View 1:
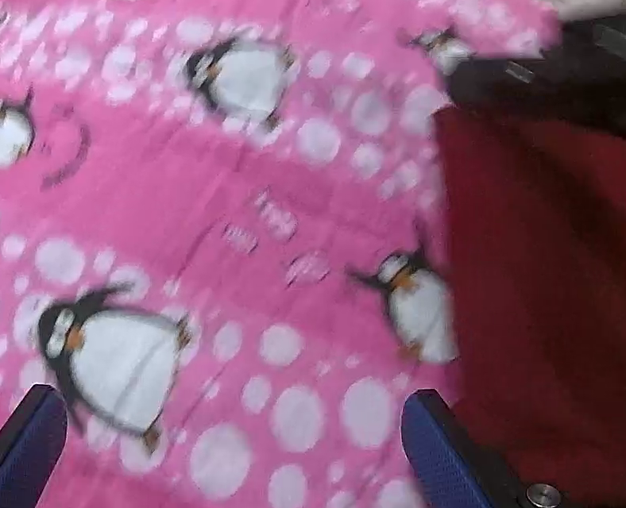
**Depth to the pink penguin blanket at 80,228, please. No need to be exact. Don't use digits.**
seven inches

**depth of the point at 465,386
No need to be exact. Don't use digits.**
six inches

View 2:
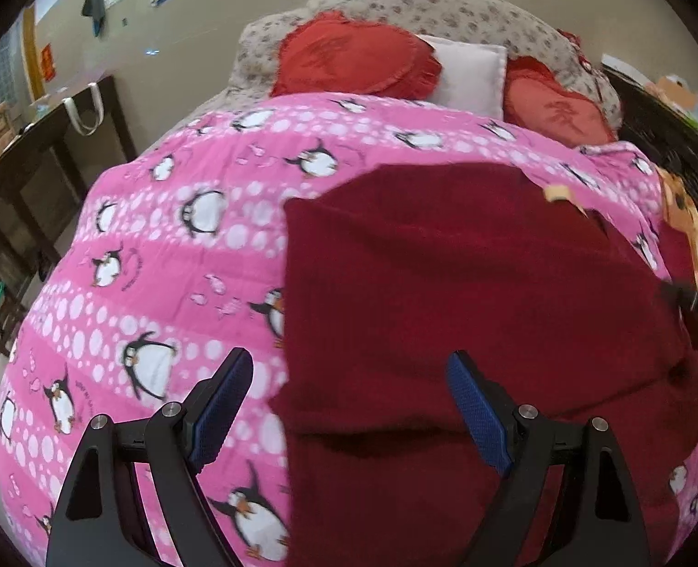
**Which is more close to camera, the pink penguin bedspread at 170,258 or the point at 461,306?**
the point at 461,306

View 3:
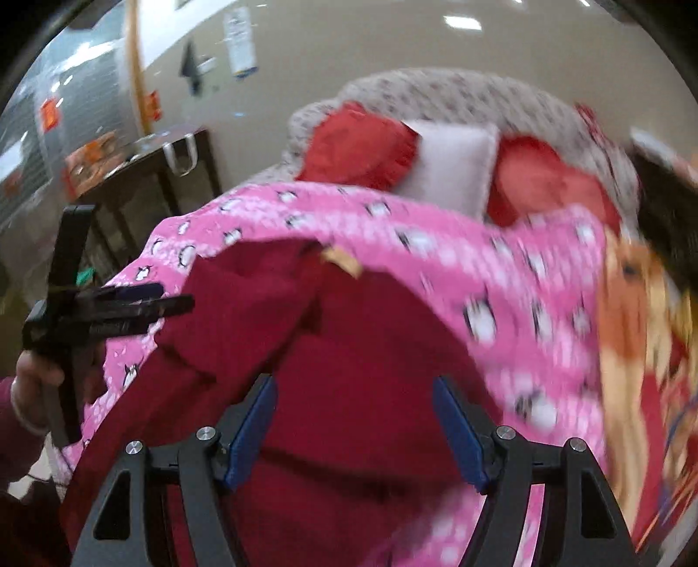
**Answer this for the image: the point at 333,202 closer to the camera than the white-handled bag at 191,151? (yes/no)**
yes

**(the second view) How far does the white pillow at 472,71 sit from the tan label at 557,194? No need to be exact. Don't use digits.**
twenty-two inches

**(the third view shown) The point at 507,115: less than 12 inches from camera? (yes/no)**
no

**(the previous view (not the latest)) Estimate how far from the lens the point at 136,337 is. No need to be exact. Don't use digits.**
seven inches

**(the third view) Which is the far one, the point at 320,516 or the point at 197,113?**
the point at 197,113

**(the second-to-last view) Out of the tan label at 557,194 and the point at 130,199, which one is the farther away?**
the point at 130,199

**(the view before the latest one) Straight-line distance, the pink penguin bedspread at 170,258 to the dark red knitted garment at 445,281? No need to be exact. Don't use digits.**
nine inches

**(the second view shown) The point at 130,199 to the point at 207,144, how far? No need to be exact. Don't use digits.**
four inches

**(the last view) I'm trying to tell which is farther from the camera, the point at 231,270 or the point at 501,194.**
the point at 501,194

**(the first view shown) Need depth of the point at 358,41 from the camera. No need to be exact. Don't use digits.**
nine inches

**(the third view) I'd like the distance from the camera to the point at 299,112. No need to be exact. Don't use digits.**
thirty-four inches

